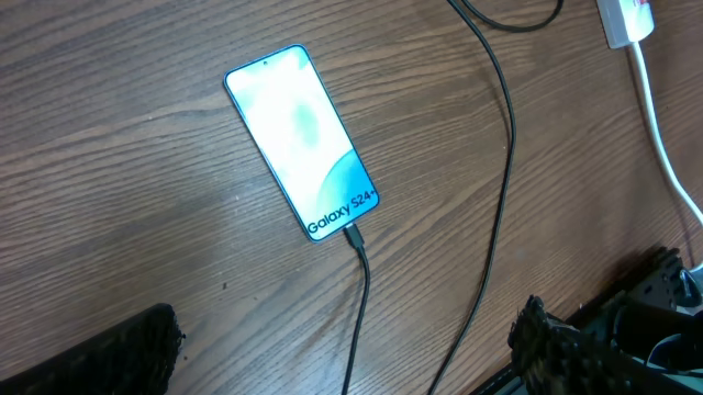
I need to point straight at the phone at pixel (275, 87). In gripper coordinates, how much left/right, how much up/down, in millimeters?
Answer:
64 mm left, 25 mm up
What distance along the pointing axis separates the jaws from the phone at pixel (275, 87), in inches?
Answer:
~9.2 in
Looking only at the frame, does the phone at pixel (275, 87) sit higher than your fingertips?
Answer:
yes
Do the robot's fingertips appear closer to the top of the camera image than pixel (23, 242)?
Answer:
no
